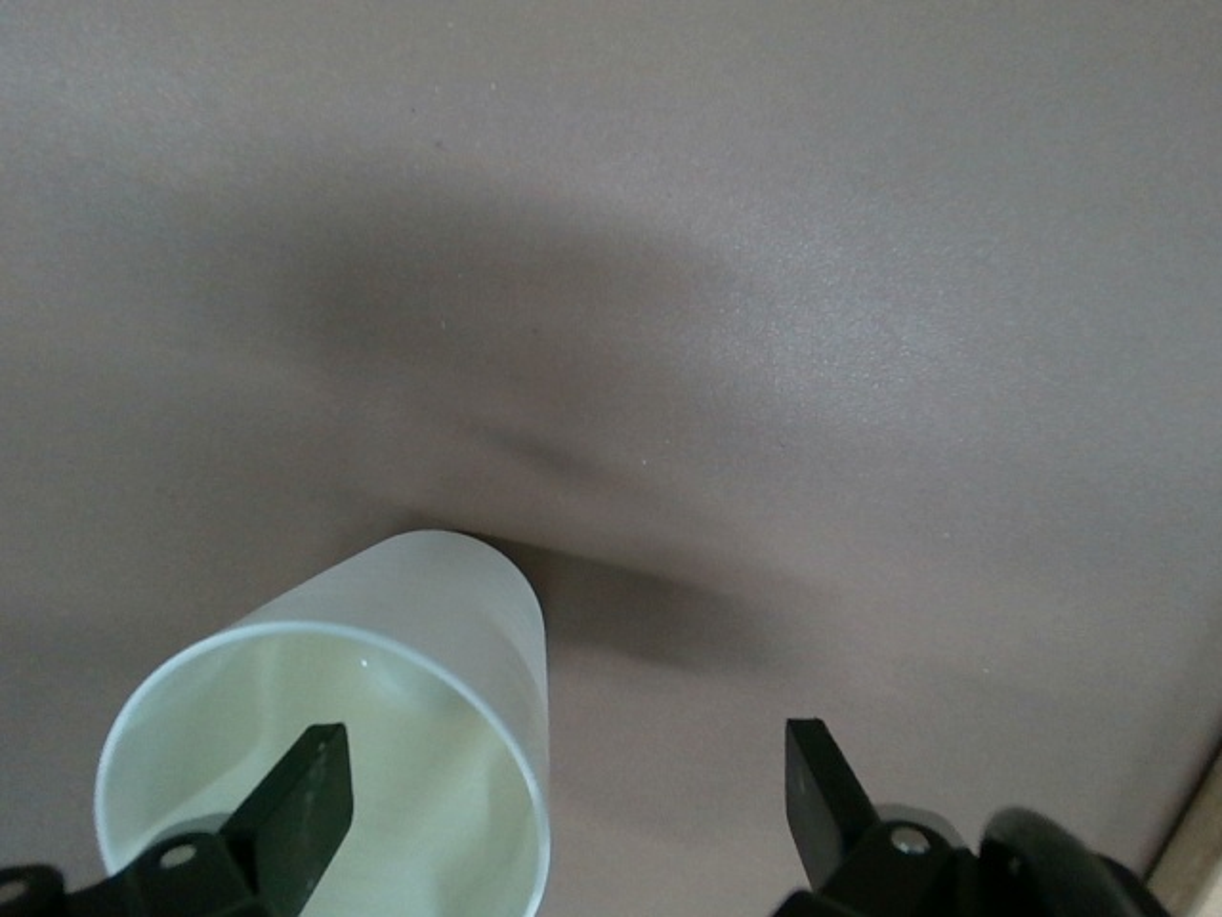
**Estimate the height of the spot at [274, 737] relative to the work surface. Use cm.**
Roughly 4.2 centimeters.

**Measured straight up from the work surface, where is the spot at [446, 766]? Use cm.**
Roughly 2.4 centimeters.

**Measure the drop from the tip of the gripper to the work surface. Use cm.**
Roughly 3.7 centimeters.

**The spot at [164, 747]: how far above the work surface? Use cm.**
Roughly 7.1 centimeters.

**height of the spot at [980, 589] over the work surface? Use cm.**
Roughly 0.0 centimeters.

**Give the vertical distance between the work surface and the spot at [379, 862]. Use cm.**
Roughly 5.5 centimeters.

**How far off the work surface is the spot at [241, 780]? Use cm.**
Roughly 5.5 centimeters.

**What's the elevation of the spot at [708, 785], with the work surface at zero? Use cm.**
Roughly 0.0 centimeters.

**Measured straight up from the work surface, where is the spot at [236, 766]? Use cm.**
Roughly 5.6 centimeters.

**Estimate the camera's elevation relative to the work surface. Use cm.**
Roughly 18.5 centimeters.

